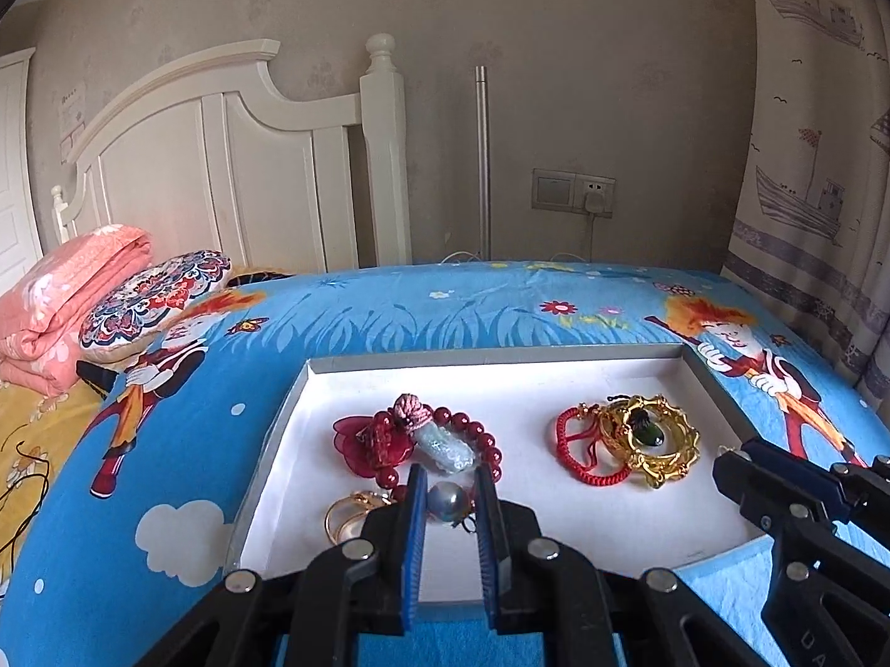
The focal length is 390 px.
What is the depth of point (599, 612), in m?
0.059
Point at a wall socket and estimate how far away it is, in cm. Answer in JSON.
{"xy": [571, 193], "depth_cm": 70.8}
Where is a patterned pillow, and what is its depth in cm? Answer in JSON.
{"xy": [152, 296], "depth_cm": 52.8}
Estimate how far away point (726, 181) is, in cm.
60.4
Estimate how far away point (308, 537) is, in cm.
18.0
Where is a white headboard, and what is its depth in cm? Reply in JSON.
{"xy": [233, 157], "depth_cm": 70.4}
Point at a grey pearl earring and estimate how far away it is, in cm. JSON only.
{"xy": [449, 502], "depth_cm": 12.0}
